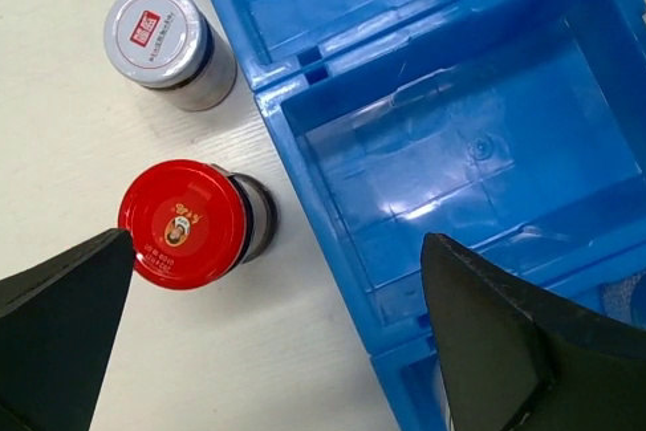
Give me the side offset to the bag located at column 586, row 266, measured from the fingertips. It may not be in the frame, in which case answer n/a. n/a
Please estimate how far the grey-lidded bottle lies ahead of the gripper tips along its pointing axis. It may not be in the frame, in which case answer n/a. The approach-axis offset between the TCP and the grey-lidded bottle is 18.1 cm.
